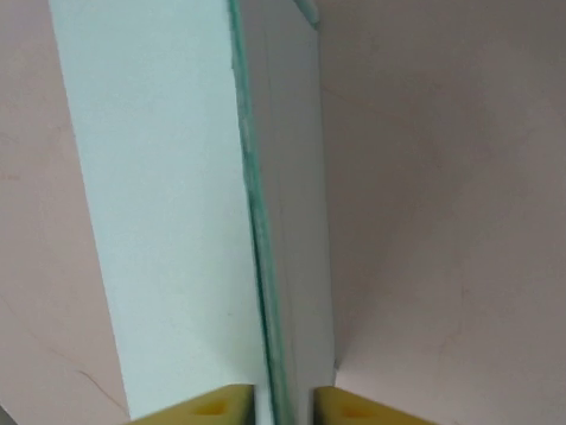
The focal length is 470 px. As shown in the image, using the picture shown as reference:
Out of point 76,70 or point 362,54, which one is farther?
point 362,54

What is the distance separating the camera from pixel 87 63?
8.9 centimetres

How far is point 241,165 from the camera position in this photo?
0.084m

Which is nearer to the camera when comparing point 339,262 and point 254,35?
point 254,35

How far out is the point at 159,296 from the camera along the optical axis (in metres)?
0.098

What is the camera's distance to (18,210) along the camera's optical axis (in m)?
0.229

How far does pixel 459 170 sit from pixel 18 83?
196mm

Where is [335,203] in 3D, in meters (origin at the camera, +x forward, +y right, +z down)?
(0.195, 0.022, -0.004)

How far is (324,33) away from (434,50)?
41 millimetres

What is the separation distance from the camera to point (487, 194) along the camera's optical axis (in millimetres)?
182

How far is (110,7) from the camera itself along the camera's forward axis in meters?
0.085

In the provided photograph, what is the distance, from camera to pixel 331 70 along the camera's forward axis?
184 millimetres

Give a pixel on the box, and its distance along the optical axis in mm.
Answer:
(161, 192), 91 mm

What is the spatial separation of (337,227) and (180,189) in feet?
0.382

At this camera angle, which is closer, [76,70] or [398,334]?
[76,70]

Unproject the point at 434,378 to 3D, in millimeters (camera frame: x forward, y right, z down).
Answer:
(204, 68, 74)

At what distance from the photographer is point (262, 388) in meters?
0.095

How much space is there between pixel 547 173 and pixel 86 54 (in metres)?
0.163
